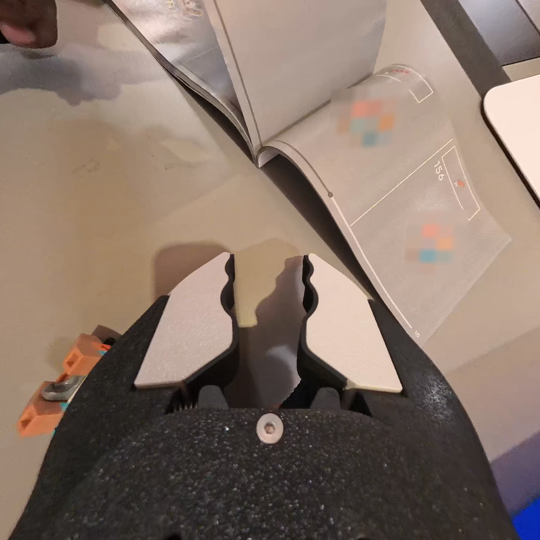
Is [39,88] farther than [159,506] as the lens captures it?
Yes

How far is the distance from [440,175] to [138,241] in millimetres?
214

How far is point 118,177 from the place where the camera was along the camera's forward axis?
0.149 m

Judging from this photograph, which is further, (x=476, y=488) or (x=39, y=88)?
(x=39, y=88)

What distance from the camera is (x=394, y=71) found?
160 mm

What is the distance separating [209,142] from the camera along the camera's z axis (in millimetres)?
164

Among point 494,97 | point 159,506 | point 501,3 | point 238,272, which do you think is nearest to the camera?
point 159,506

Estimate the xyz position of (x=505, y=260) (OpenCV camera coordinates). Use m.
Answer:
(0.188, -0.008, 0.180)

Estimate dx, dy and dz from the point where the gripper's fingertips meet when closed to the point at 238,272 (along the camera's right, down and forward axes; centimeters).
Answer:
(-2.0, 1.0, 0.3)

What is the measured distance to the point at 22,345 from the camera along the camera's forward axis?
122 millimetres

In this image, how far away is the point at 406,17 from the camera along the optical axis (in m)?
0.221

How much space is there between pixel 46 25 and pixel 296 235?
0.637ft

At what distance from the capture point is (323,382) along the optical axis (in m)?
0.070

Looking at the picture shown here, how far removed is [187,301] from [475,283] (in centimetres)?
20.5

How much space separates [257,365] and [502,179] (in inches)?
10.16

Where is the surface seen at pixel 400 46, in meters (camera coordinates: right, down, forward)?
(0.122, -0.209, 0.212)

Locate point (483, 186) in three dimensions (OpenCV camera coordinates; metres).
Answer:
(0.181, -0.071, 0.192)

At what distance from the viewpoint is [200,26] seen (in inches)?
6.98

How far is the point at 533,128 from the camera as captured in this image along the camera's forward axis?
0.210m

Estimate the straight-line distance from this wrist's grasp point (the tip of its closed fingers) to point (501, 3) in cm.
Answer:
39.6

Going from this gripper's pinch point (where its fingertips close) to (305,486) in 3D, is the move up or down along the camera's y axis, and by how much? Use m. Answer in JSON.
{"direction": "down", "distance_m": 0.048}

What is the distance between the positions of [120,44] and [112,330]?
0.208 metres

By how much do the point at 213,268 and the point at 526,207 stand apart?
266 millimetres

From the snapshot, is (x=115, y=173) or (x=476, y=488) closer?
(x=476, y=488)

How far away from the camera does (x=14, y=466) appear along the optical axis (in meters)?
0.111

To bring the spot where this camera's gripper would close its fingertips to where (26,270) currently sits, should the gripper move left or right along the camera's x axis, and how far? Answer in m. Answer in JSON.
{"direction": "left", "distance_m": 0.139}

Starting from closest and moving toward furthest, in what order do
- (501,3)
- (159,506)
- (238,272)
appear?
1. (159,506)
2. (238,272)
3. (501,3)
